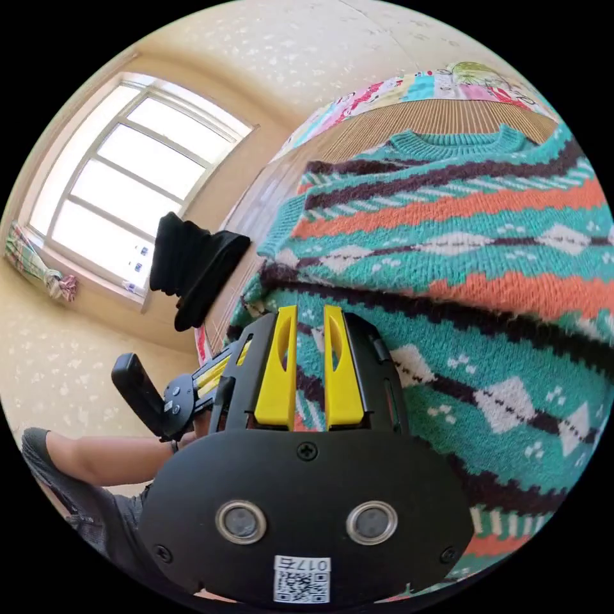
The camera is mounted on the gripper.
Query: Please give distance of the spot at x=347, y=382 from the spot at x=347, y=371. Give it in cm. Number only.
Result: 0.5
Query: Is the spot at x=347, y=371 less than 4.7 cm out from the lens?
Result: No.
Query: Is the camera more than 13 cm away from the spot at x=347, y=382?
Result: No.
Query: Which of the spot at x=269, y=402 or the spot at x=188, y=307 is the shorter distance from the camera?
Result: spot at x=269, y=402
